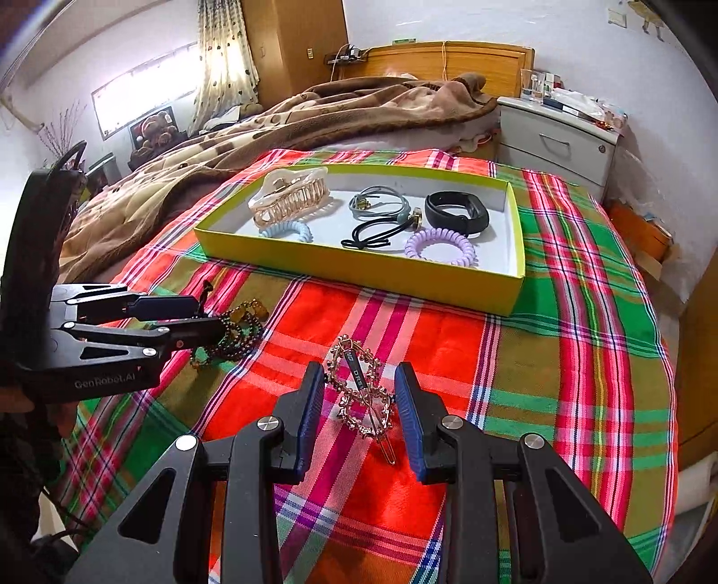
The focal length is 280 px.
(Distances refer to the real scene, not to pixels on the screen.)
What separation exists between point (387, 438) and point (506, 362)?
8.0 cm

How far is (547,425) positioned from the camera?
0.110 m

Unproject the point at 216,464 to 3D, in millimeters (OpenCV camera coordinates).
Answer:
(-40, 46, 61)

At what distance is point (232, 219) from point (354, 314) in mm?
194

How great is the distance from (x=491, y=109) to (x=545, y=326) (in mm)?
865

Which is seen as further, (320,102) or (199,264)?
(320,102)

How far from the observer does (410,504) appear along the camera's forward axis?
0.319 feet

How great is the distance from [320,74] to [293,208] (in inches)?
80.12

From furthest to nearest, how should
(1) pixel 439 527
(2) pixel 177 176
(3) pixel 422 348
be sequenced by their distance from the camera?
1. (2) pixel 177 176
2. (3) pixel 422 348
3. (1) pixel 439 527

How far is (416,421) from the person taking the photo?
0.077 meters

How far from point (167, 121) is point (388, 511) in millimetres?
2651

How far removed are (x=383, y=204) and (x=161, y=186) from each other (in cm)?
73.5

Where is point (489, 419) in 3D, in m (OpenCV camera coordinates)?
(0.068, 0.060, 0.121)

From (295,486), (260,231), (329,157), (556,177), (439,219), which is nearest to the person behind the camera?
(295,486)

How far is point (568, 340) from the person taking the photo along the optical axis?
140mm

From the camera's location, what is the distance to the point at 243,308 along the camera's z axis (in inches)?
7.00

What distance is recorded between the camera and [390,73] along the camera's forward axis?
127.6cm

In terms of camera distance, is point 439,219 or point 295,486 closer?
point 295,486

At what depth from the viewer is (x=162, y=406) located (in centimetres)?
13.9

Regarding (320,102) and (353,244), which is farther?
(320,102)

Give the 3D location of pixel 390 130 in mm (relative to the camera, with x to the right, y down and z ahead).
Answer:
(81, -411, 573)

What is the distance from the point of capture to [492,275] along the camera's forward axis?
0.466 feet

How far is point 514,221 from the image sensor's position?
18.7 cm
